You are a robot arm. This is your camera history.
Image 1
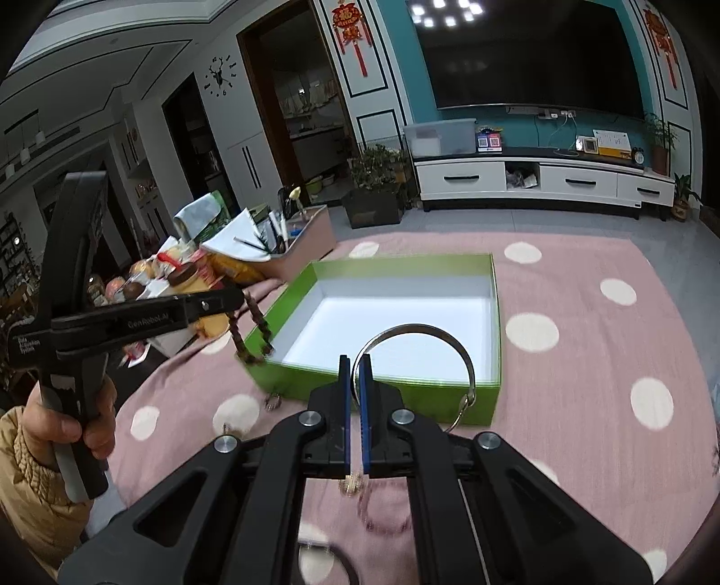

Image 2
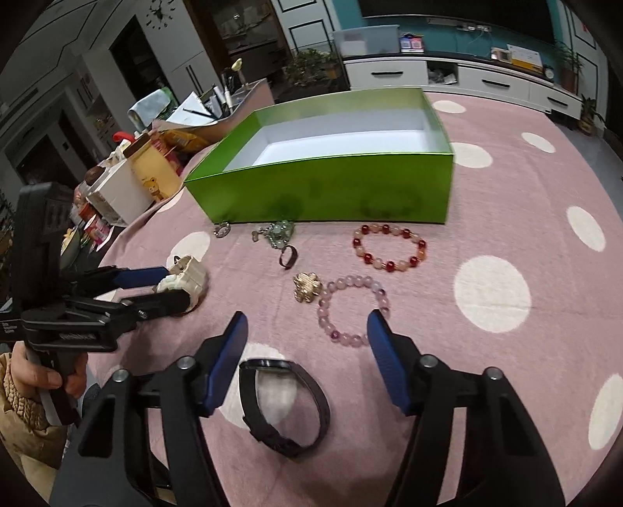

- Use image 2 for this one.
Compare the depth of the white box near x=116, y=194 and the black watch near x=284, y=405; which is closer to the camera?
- Pretty sure it's the black watch.
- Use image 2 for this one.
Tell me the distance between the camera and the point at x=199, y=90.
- About 2.122 m.
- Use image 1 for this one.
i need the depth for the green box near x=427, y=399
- Its depth is about 0.216 m.
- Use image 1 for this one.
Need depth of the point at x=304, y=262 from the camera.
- Close to 0.574 m.
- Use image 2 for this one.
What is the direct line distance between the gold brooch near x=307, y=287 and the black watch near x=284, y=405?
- Roughly 0.093 m.
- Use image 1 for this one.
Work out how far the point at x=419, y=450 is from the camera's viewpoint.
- Estimated at 0.066 m.
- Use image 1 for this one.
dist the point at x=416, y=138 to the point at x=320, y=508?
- It's about 1.893 m.
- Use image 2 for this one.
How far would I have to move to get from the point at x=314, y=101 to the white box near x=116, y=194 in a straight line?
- Estimated: 0.414 m.
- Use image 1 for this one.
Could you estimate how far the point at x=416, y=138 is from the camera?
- It's roughly 1.587 m from the lens.
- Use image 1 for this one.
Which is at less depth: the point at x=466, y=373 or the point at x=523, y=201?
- The point at x=466, y=373 is the nearer one.
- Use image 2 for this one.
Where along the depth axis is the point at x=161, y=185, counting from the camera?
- It's roughly 0.387 m from the lens.
